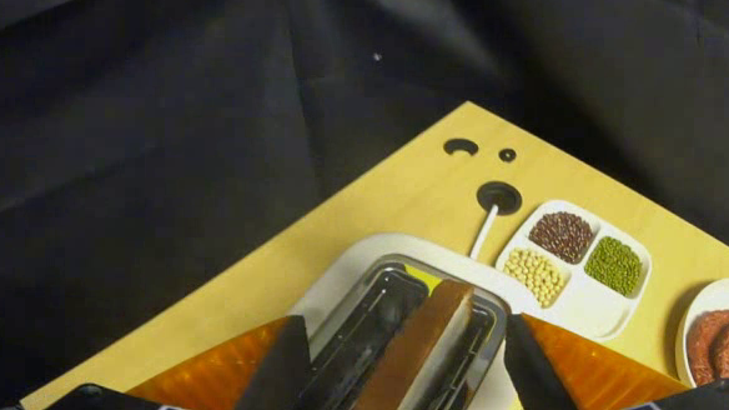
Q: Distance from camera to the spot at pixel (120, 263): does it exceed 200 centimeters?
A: no
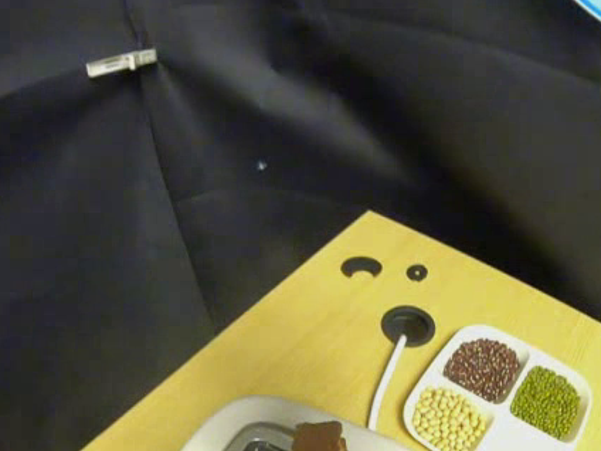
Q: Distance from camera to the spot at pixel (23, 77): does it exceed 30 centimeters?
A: yes
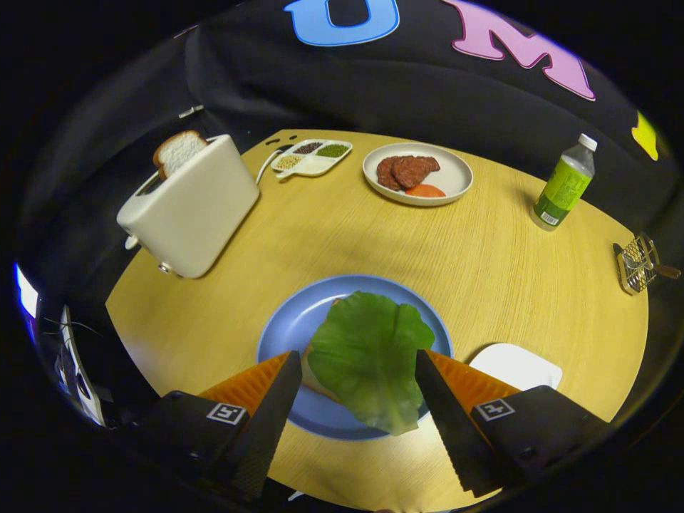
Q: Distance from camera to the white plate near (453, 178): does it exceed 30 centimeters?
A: yes
